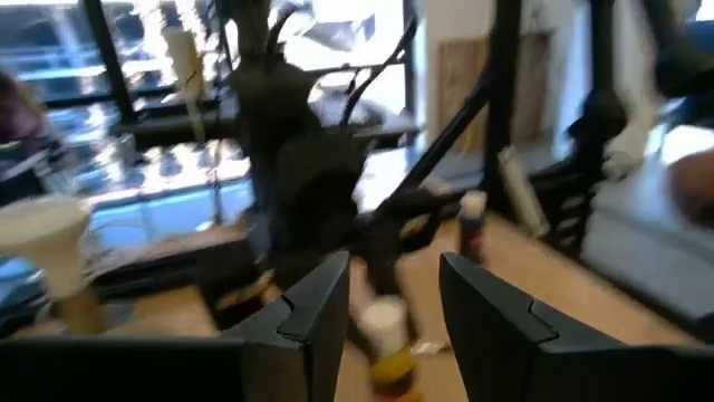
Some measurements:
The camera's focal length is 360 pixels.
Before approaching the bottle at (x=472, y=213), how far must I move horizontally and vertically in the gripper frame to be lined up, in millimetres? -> Go 137 mm right and 120 mm down.
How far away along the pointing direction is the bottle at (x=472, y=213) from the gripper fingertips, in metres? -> 0.350 m along the approach axis.
